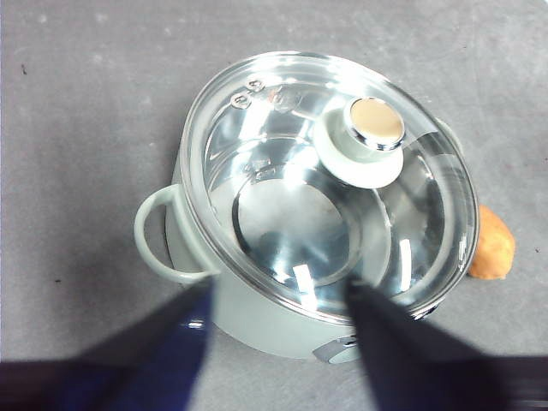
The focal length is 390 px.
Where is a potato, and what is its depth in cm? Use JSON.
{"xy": [491, 263], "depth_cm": 43.1}
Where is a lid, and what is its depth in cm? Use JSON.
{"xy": [295, 229], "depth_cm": 39.4}
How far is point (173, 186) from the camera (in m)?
0.28
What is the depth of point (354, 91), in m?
0.36
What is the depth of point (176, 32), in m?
0.51
